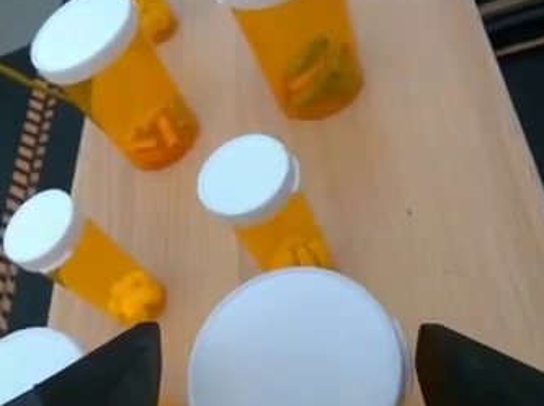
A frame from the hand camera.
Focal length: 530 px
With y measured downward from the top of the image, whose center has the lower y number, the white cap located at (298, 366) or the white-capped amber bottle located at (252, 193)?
the white-capped amber bottle
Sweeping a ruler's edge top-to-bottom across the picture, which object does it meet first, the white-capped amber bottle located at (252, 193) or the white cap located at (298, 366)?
the white-capped amber bottle
